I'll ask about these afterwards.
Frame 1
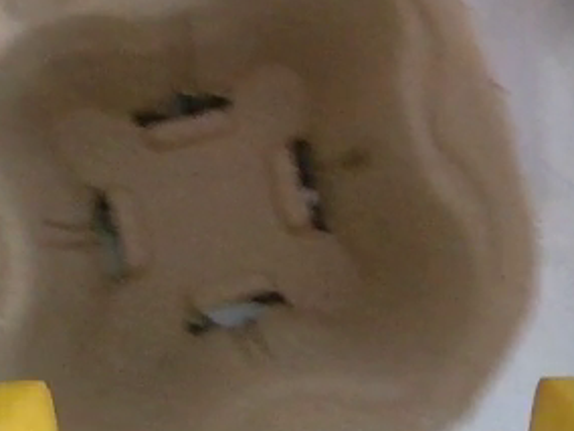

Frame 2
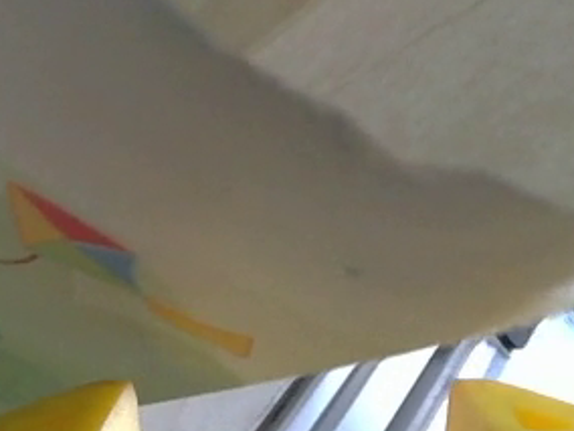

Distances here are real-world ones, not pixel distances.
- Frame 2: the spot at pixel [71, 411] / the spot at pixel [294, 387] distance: 27 cm
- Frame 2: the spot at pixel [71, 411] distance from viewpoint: 8 cm
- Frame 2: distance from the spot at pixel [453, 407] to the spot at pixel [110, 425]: 4 cm
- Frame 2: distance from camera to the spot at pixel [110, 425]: 8 cm
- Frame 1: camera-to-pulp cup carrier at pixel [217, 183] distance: 18 cm
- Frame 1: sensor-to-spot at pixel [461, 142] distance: 15 cm
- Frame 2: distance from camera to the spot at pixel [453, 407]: 9 cm
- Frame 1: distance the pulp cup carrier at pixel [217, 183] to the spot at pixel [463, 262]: 6 cm
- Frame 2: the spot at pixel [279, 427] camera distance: 34 cm
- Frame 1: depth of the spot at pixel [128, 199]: 17 cm
